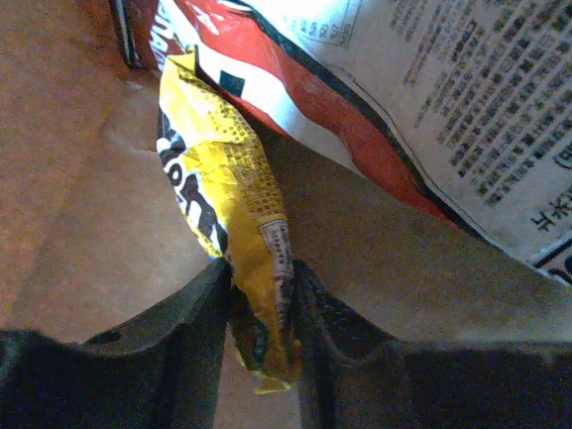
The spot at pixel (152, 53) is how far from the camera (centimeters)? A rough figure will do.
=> Around 17 cm.
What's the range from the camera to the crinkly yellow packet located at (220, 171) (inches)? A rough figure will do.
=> Around 5 in.
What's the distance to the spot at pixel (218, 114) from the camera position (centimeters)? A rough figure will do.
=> Around 13 cm.
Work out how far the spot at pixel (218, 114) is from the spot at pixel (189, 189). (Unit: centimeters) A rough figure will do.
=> Around 3 cm.
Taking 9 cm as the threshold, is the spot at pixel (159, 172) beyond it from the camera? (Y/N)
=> Y.
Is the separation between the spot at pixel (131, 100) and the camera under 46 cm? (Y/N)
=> Y.
